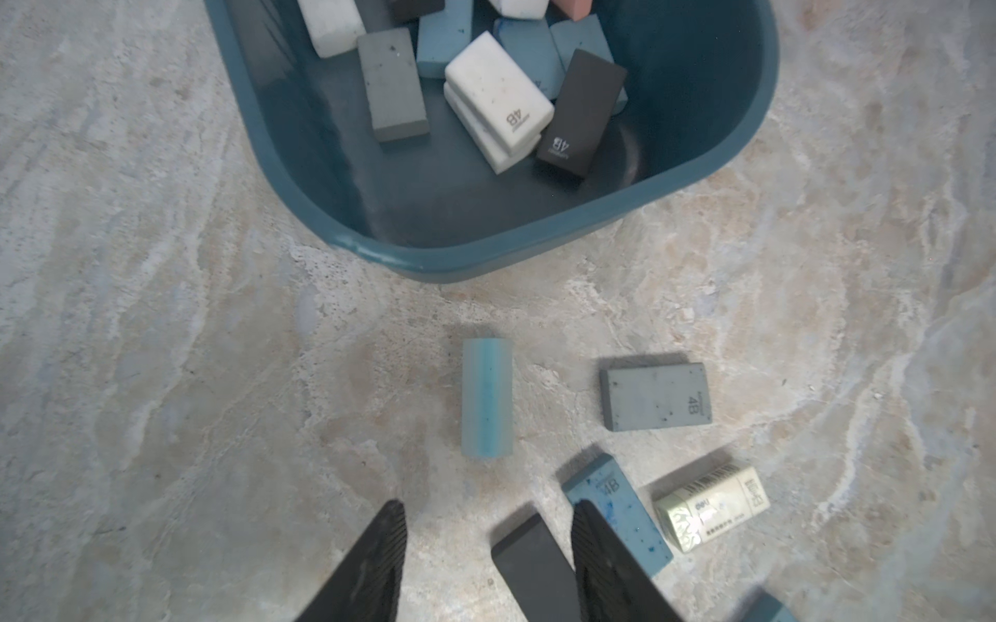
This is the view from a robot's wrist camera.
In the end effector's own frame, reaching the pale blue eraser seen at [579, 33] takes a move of 4.2 centimetres to the right, 12.5 centimetres up and 14.3 centimetres forward.
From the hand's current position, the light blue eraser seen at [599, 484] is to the right.
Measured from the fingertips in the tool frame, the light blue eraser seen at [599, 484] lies 4.4 centimetres to the right, 3.4 centimetres down and 3.6 centimetres forward.
